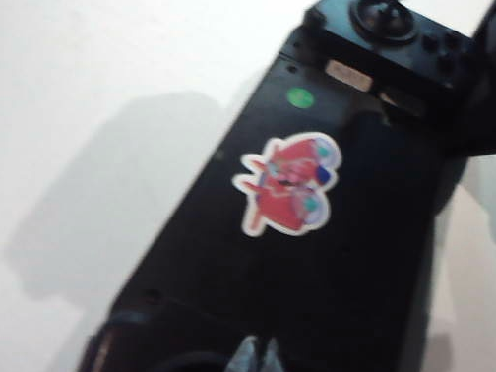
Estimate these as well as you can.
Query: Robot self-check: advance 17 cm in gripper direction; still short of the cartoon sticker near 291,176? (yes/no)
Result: No
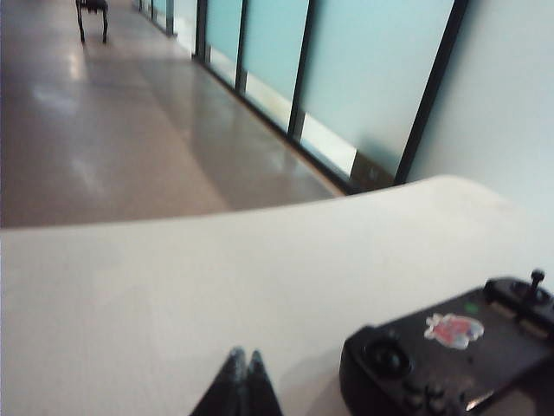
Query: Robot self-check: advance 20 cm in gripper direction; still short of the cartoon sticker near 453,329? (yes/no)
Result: No
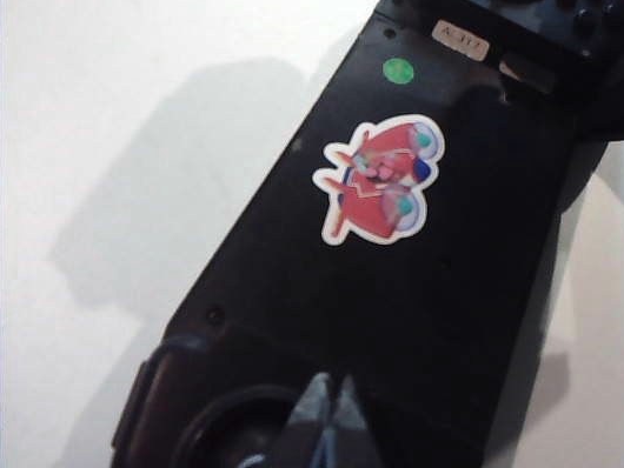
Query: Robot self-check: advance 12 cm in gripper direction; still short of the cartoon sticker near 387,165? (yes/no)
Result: No
